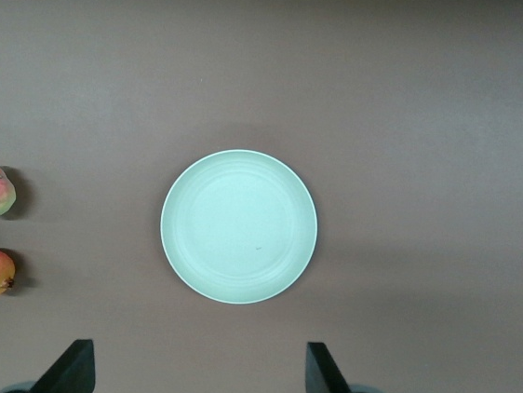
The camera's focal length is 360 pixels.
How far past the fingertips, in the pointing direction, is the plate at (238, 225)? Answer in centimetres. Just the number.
38.4
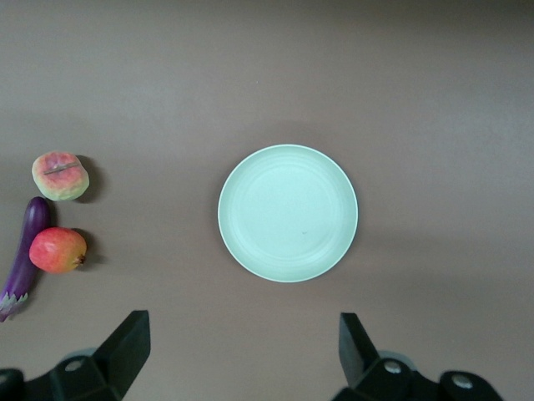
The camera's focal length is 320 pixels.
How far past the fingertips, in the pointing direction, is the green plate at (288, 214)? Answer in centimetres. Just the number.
38.5
